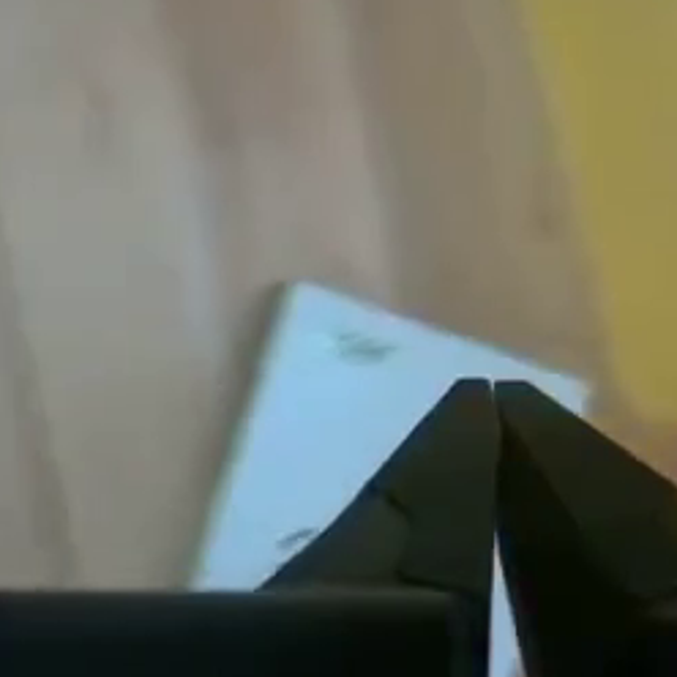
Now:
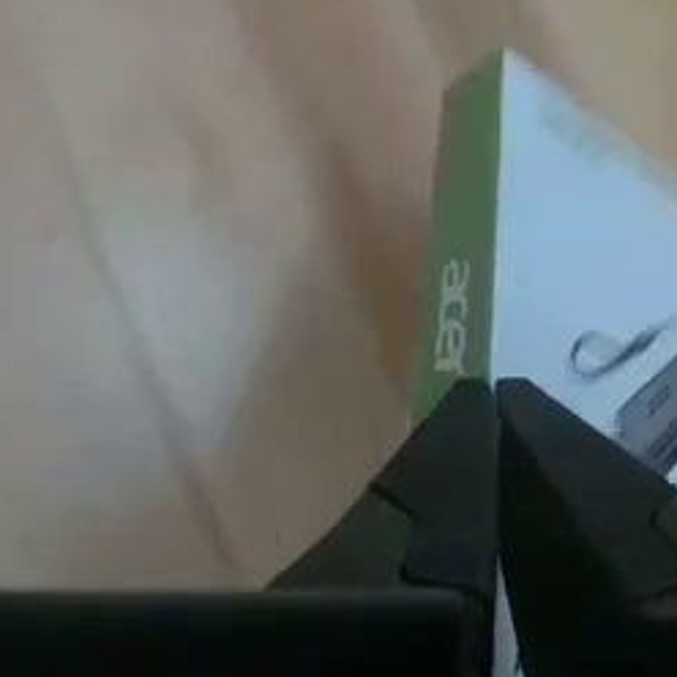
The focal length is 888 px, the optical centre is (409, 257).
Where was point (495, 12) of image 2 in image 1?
[422, 25]
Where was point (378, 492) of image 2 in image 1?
on the gripper
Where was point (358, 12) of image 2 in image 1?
[278, 7]
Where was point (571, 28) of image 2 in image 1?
[502, 52]
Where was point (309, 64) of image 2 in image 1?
[216, 47]
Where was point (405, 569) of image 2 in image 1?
on the gripper
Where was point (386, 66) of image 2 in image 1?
[292, 60]
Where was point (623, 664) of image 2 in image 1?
on the gripper
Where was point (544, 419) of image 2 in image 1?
on the gripper
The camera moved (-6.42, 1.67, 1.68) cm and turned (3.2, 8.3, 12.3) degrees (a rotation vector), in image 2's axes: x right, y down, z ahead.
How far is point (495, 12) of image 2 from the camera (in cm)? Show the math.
Match in image 1: (422, 25)
Lens distortion: small
Without the rotation = (422, 25) rotated by (-3.2, -8.3, -12.3) degrees = (250, 91)
Parallax in x = 250 - 495 = -245 px
Pixels from centre = 250 - 409 = -159 px
Depth = (focal length * move right - pixels from centre * move ahead) / parallax = (888 * (-6.42) - (-159) * 1.68) / (-245) = (-5700.96 - (-267.12)) / (-245) = -5433.84 / (-245) = 22.2 cm
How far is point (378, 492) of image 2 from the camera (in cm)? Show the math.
Match in image 1: it moves with the camera, so can't triangulate
Depth by eye: about 7.4 cm
